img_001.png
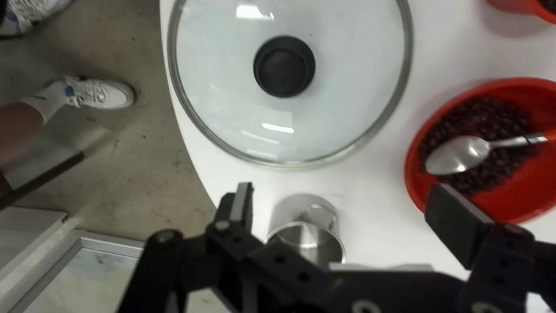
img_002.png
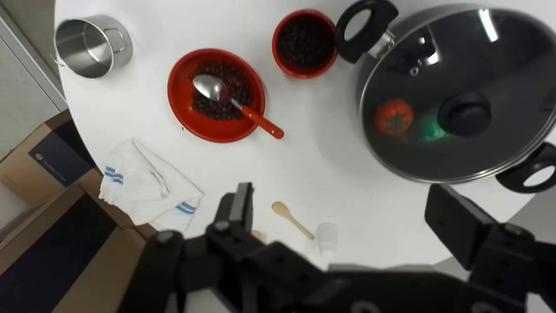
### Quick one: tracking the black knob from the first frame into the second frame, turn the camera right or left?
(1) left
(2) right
(2) right

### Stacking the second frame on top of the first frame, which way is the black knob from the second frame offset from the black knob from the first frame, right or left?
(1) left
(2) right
(2) right

